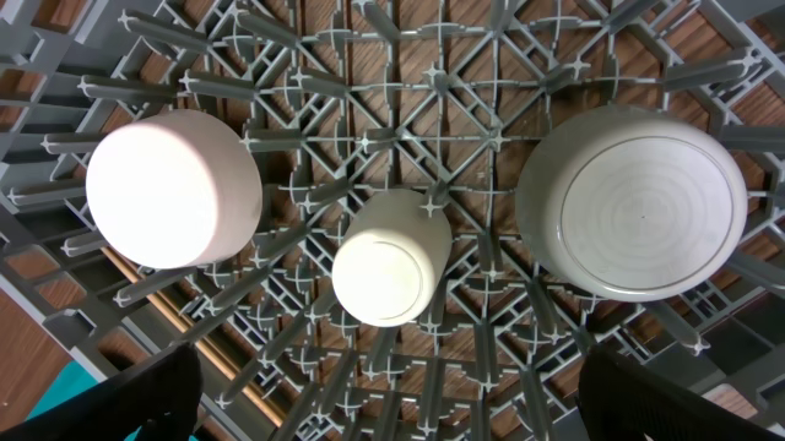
The white cup near column 173, row 173 is approximately 11.2cm in width.
Relative to the camera, the white cup near column 173, row 173 sits at a depth of 25.3cm.
